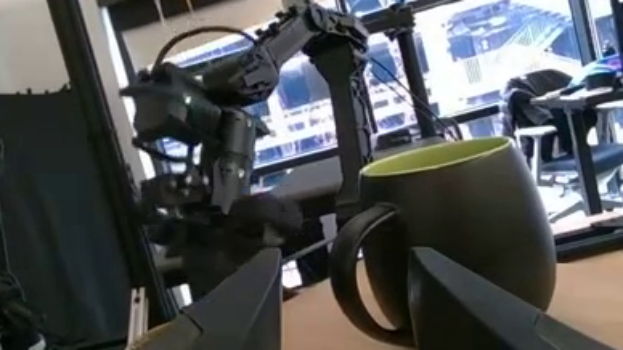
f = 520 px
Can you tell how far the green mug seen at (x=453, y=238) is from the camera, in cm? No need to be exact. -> approximately 25 cm
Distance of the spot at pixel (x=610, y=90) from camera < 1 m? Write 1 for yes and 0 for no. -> 0
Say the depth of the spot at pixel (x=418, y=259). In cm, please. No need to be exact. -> approximately 10 cm
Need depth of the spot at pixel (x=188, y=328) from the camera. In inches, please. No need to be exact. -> approximately 3 in
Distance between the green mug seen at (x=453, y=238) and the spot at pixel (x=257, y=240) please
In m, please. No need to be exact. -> approximately 0.29 m
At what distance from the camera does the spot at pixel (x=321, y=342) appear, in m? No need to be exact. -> approximately 0.34 m
